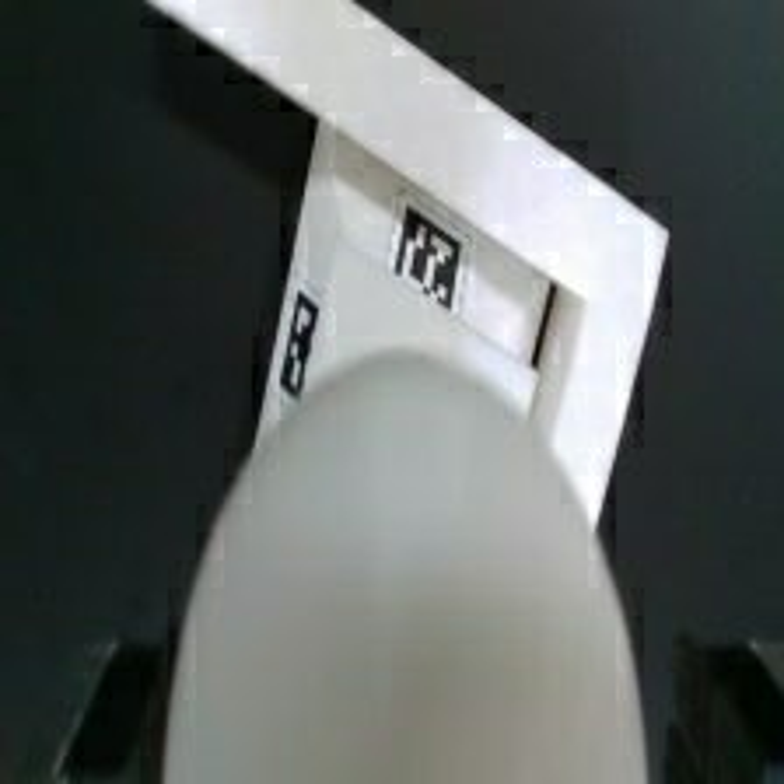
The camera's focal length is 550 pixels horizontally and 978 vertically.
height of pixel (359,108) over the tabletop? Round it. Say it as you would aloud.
three centimetres

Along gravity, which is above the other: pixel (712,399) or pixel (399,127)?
pixel (399,127)

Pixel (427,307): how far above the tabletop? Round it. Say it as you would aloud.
six centimetres

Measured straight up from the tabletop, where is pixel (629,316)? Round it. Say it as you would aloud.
three centimetres

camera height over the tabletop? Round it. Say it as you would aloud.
twenty centimetres

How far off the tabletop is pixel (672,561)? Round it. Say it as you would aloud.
zero centimetres

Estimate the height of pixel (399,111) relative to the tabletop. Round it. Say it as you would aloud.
three centimetres

